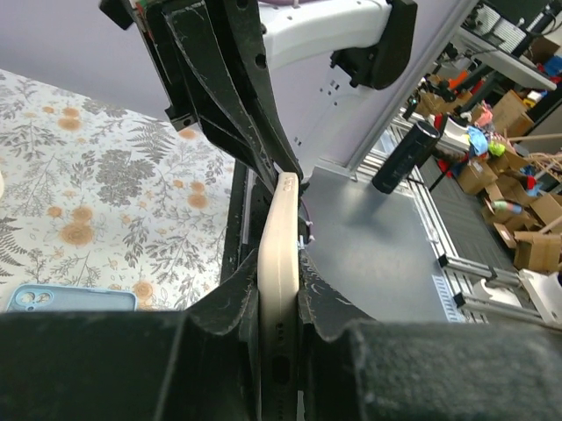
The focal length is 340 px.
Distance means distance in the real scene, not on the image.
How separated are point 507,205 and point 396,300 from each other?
2727 millimetres

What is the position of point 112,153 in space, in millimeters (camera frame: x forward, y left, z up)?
(678, 338, 121)

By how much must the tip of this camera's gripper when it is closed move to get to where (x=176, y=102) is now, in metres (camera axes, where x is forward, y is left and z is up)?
(0.090, 0.072, 0.098)

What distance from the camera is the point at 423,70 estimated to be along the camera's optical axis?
779mm

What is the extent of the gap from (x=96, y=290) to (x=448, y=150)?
1.49 m

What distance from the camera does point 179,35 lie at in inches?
7.07

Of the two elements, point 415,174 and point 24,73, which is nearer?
point 24,73

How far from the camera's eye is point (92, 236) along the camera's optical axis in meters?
0.54

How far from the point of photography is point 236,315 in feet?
0.26

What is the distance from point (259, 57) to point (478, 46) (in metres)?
0.94

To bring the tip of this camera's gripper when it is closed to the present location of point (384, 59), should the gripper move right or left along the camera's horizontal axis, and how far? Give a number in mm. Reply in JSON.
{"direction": "right", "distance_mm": 133}

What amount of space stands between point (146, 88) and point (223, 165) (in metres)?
0.27

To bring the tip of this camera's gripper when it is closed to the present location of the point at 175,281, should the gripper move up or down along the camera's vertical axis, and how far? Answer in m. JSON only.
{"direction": "down", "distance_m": 0.089}

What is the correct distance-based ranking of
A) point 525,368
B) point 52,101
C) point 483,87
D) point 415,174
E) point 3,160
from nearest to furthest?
point 525,368
point 3,160
point 52,101
point 415,174
point 483,87

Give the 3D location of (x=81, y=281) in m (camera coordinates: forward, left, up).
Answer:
(0.488, 0.289, -0.098)

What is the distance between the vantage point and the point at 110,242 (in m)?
0.55

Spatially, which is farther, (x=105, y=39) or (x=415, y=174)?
(x=415, y=174)

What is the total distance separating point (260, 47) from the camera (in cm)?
20.6

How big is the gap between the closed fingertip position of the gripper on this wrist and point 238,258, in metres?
0.49

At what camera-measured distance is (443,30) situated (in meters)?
0.72

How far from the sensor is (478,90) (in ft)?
4.32

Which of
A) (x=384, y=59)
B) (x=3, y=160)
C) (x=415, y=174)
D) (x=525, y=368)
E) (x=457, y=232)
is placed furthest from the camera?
(x=457, y=232)

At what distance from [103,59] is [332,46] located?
61.5 centimetres

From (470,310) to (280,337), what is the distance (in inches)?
32.05

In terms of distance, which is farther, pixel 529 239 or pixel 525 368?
pixel 529 239

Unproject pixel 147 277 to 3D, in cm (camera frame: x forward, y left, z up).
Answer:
(53.2, 21.1, -10.0)

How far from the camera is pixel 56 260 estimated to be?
19.50 inches
